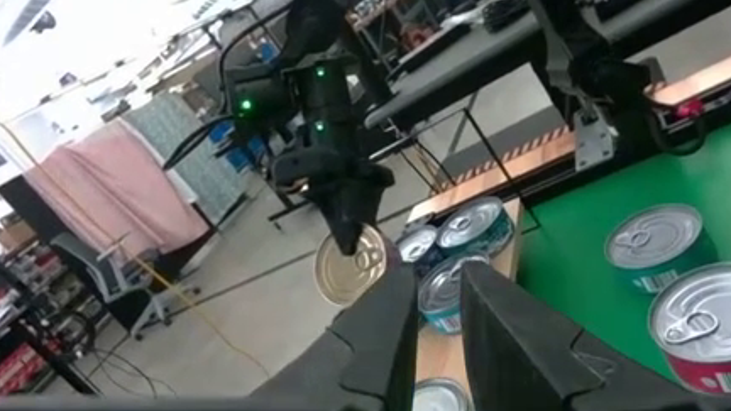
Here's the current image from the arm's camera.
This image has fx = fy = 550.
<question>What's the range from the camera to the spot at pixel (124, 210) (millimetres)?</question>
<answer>Roughly 5219 millimetres</answer>
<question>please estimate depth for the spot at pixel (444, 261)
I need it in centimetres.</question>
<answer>Roughly 58.1 centimetres</answer>
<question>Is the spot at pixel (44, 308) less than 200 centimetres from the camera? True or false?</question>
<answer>False</answer>
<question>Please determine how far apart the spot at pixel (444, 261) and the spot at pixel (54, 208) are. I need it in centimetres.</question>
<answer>Roughly 511.2 centimetres</answer>
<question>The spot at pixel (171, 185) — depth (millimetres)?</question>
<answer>Roughly 5617 millimetres</answer>
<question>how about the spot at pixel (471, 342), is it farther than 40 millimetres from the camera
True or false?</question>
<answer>True</answer>
